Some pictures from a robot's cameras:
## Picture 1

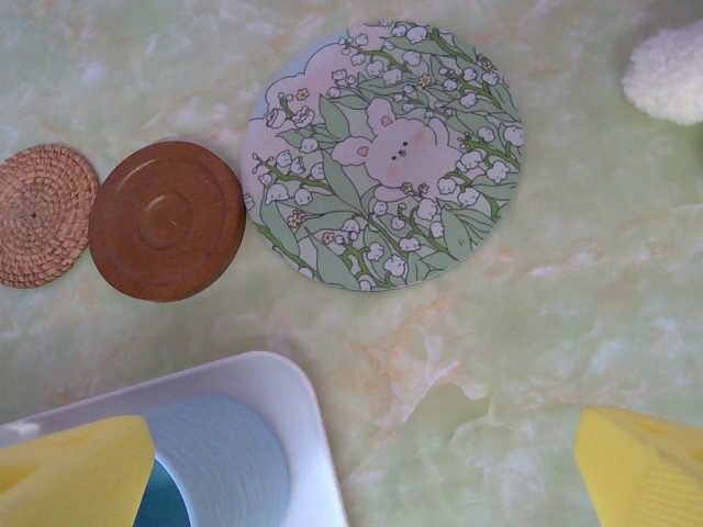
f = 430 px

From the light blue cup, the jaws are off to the right as seen in the photo.
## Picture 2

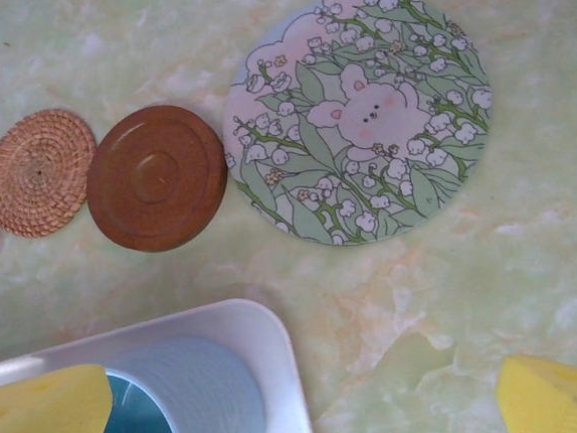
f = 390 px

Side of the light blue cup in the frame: left.
